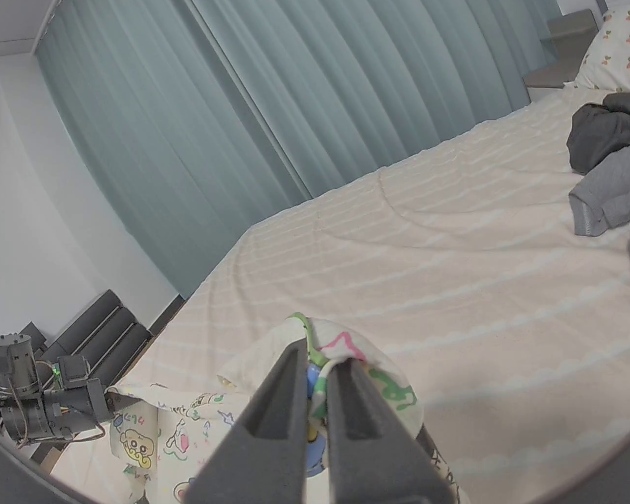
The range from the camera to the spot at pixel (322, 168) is 131 cm.
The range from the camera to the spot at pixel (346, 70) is 100 cm.
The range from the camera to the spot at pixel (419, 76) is 95 cm.
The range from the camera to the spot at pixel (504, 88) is 91 cm.
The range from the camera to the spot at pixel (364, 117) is 112 cm.
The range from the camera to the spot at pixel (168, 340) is 72 cm.
